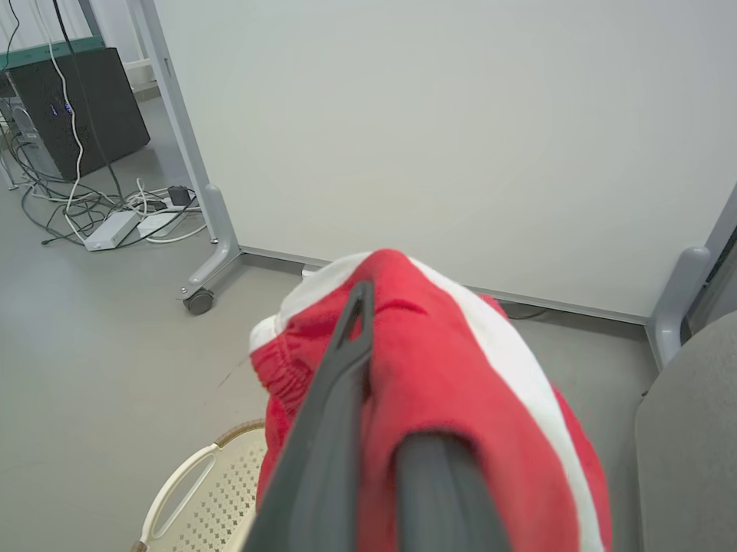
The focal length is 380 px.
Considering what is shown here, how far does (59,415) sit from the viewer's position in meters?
0.687

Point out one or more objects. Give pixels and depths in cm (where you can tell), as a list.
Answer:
- soft red fabric garment [445,367]
- cream-white perforated plastic basket [199,507]: 44.4 cm

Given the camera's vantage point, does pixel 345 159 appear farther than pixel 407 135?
Yes

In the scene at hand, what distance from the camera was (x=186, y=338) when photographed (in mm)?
825

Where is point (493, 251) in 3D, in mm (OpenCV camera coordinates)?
(238, -46, 709)

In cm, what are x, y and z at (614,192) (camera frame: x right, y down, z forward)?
(38.5, -13.2, 56.5)

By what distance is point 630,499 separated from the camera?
0.508m

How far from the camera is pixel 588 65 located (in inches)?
19.03

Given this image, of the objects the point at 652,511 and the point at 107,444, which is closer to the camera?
the point at 652,511

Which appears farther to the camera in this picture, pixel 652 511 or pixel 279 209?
pixel 279 209

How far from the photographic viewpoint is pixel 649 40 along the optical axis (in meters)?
0.442

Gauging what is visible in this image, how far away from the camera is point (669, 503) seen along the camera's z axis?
0.335 m

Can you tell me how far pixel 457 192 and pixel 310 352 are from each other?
61.4cm

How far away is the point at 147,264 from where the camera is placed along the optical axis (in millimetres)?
1071

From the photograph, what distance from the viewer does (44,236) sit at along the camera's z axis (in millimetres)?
1247

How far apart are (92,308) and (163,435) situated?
0.478 metres

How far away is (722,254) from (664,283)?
0.305 ft

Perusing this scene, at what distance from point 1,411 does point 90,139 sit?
4.557 ft
